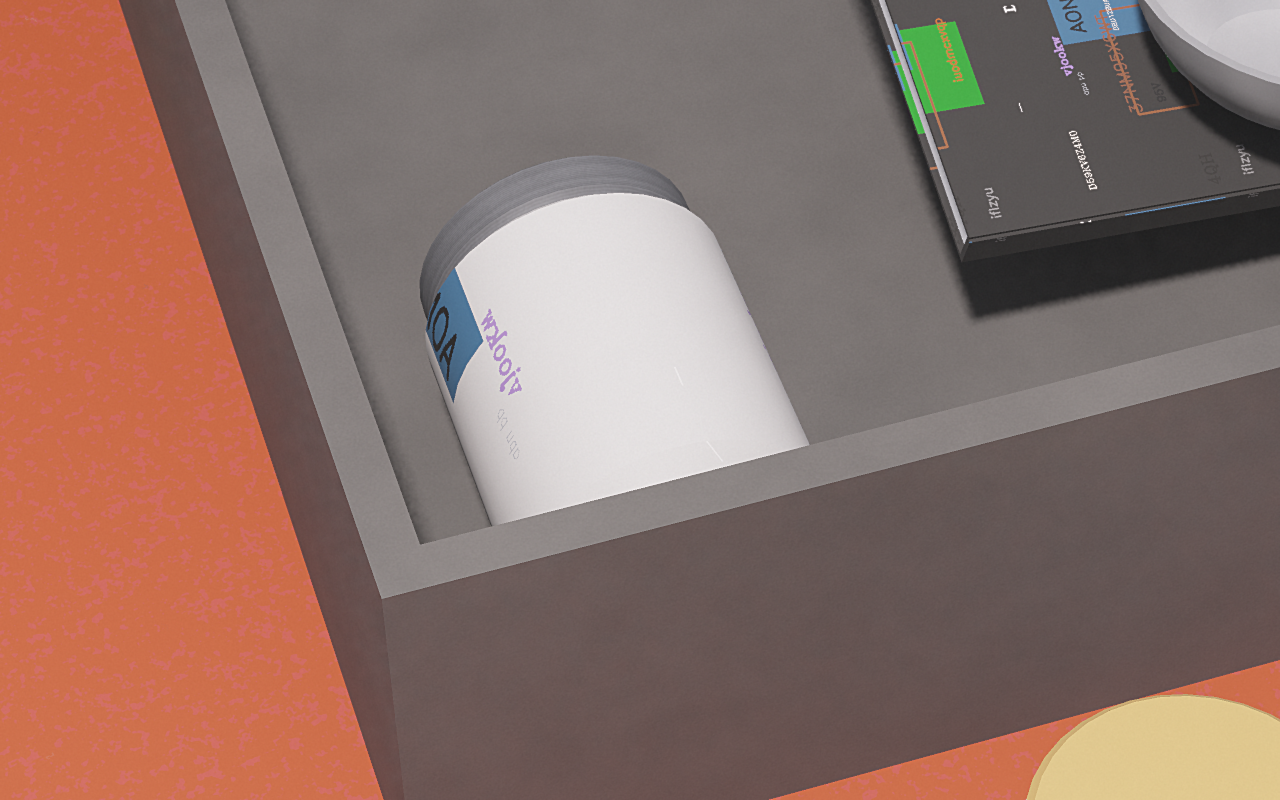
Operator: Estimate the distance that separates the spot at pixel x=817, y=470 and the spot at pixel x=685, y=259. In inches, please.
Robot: 4.6 in
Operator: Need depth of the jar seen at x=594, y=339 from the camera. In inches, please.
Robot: 37.7 in
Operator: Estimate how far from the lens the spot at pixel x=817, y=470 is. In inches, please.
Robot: 34.7 in
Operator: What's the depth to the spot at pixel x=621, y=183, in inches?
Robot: 39.4 in
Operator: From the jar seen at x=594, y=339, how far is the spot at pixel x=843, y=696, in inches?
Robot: 4.3 in
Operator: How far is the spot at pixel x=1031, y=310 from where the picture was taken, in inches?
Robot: 42.2 in
